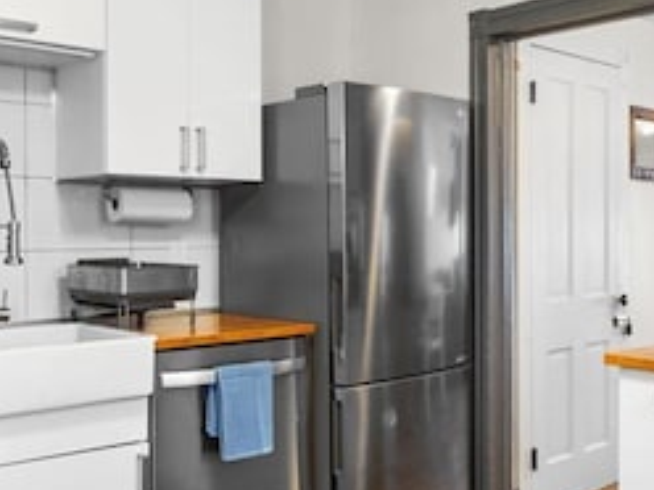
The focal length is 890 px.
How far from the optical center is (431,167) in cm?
329

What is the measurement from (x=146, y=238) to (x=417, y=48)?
142 cm

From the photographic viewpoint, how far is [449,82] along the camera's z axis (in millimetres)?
3698

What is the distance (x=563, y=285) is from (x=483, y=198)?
72 centimetres

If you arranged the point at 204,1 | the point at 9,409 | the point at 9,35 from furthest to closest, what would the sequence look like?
the point at 204,1 > the point at 9,35 > the point at 9,409

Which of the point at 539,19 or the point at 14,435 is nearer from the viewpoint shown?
the point at 14,435

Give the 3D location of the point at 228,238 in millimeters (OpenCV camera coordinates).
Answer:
(-395, -21, 3514)

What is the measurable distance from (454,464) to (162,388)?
1316 mm

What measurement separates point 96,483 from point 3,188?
42.2 inches

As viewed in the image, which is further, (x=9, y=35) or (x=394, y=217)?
(x=394, y=217)

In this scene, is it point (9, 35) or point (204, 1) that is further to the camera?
point (204, 1)

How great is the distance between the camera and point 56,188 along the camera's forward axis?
3101 millimetres

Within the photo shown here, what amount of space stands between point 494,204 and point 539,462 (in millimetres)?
1168

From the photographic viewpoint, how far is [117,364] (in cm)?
247

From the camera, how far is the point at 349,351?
9.96 ft

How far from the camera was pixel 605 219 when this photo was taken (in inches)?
165

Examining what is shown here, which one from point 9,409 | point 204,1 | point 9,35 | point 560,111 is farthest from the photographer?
point 560,111

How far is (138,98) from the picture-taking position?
9.61ft

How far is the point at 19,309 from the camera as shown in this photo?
2.98 metres

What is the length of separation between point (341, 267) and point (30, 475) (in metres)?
1.22

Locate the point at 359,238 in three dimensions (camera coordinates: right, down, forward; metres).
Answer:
(0.11, -0.02, 3.06)

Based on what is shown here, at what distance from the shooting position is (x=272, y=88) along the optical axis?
3853mm

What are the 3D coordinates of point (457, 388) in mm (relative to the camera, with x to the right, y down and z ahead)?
(497, 557, 3418)
